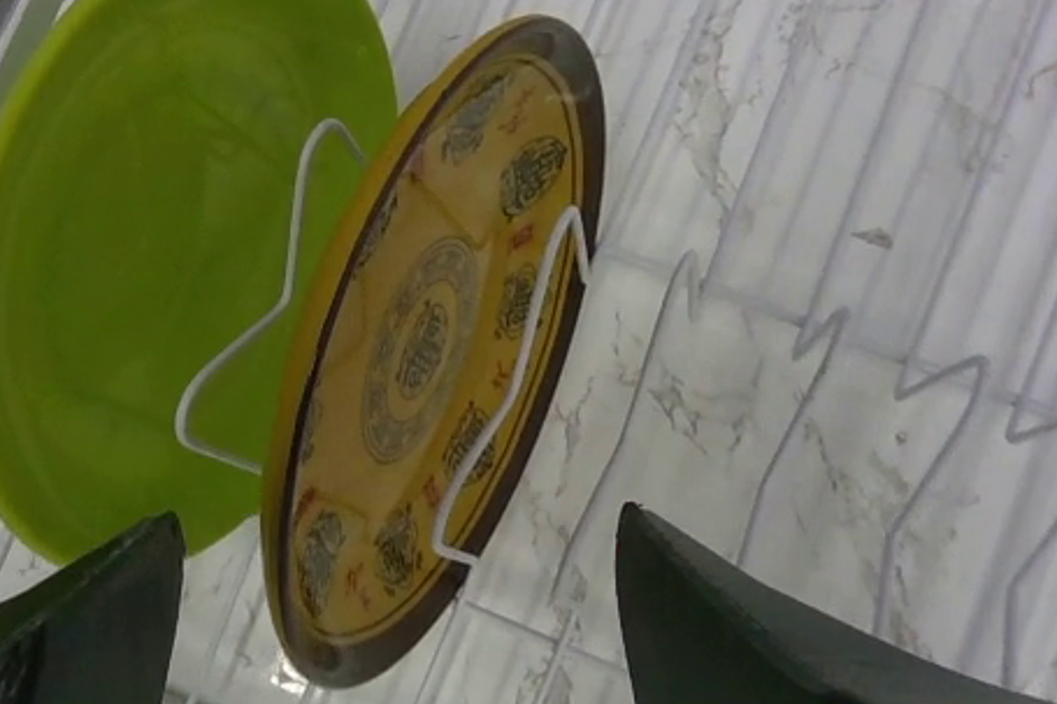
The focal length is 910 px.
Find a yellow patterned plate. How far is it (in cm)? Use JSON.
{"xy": [405, 345], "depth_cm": 20.4}
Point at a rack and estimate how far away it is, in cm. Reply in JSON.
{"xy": [849, 356], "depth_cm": 27.4}
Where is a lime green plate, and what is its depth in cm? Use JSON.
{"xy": [126, 217], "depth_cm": 17.8}
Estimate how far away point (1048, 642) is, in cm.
26.0
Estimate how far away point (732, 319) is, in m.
0.278
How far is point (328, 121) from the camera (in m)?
0.211
